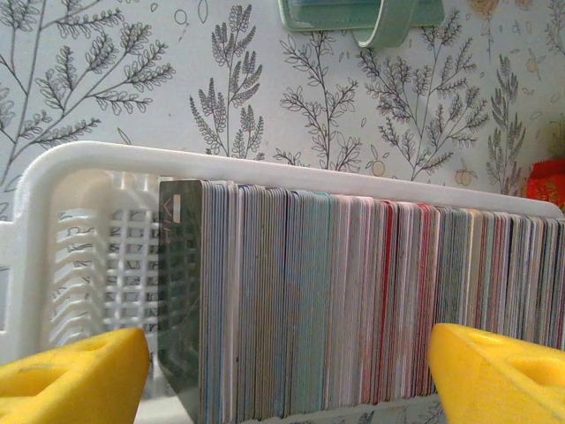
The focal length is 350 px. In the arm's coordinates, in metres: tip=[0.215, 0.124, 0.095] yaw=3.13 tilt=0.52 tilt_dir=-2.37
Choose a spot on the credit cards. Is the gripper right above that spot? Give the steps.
Credit cards: pixel (353, 301)
Spot straight below the gripper: (258, 310)
Gap right in the image ≈ 0.039 m
Gap up in the image ≈ -0.003 m
Image right, in the arm's axes = (cos(yaw), sin(yaw)) = (cos(3.13), sin(3.13)) = (-1.000, 0.012)
Image up, in the arm's axes = (-sin(yaw), cos(yaw)) = (-0.012, -1.000)
Move = gap right × image right + gap up × image up = 0.039 × (-1.000, 0.012) + (-0.003) × (-0.012, -1.000) = (-0.039, 0.003) m
Goal = tip + move = (0.215, 0.124) + (-0.039, 0.003) = (0.176, 0.127) m
Distance to move = √((-0.039)² + 0.003²) = 0.039 m
Lined up (within 0.02 m)? 0.039 ≥ 0.02, so no
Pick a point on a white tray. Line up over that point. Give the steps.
White tray: pixel (88, 163)
Spot straight below the gripper: (258, 310)
Gap right in the image ≈ -0.052 m
Gap up in the image ≈ 0.050 m
Image right, in the arm's axes = (cos(yaw), sin(yaw)) = (cos(3.13), sin(3.13)) = (-1.000, 0.012)
Image up, in the arm's axes = (-sin(yaw), cos(yaw)) = (-0.012, -1.000)
Move = gap right × image right + gap up × image up = -0.052 × (-1.000, 0.012) + 0.050 × (-0.012, -1.000) = (0.051, -0.051) m
Goal = tip + move = (0.215, 0.124) + (0.051, -0.051) = (0.266, 0.073) m
Distance to move = √(0.051² + (-0.051)²) = 0.072 m
Lined up already (within 0.02 m)? 0.072 ≥ 0.02, so no
